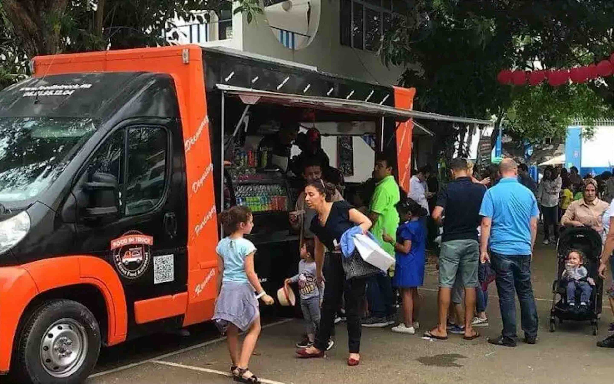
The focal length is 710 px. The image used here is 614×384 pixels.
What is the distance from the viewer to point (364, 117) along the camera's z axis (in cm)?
967

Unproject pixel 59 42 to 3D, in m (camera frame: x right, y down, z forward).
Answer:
(-3.24, -1.96, 9.26)

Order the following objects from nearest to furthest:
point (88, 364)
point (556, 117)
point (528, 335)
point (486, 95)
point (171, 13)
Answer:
1. point (88, 364)
2. point (528, 335)
3. point (171, 13)
4. point (486, 95)
5. point (556, 117)

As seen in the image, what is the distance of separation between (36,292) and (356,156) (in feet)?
38.0

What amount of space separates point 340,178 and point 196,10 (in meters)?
4.65

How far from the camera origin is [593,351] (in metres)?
6.67

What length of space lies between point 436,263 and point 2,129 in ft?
28.2

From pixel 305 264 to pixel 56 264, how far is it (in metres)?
2.36

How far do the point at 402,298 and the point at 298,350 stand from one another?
170cm

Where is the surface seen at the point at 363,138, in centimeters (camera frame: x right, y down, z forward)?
(119, -113, 1500)

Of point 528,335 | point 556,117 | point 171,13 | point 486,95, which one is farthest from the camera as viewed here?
point 556,117

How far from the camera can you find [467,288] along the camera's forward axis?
6.97 m

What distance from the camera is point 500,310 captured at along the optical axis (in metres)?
7.87

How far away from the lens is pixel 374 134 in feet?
33.5

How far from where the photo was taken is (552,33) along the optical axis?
15.3 m

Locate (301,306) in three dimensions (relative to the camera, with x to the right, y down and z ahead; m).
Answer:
(-0.06, 1.10, 6.81)

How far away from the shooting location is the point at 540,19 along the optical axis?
14352 millimetres

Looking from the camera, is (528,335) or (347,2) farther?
(347,2)

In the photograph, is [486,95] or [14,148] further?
[486,95]

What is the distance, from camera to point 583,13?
14086 millimetres

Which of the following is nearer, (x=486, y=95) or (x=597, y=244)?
(x=597, y=244)

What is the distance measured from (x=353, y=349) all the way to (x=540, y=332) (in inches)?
96.7

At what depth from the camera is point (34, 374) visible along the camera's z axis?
16.2ft
